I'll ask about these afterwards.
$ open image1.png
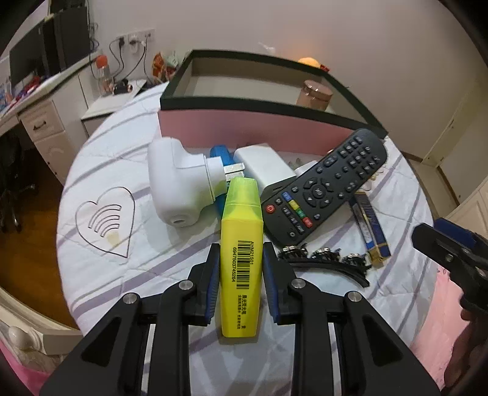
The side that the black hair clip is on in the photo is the right.
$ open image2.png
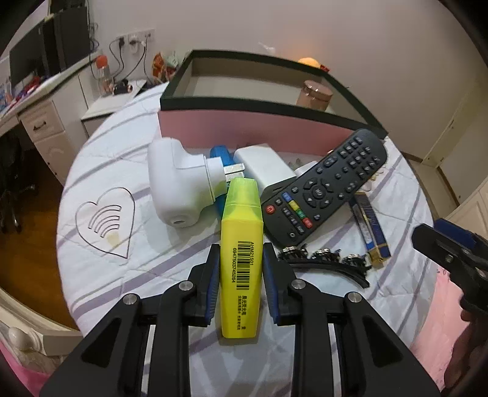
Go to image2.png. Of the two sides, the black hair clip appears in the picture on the right.
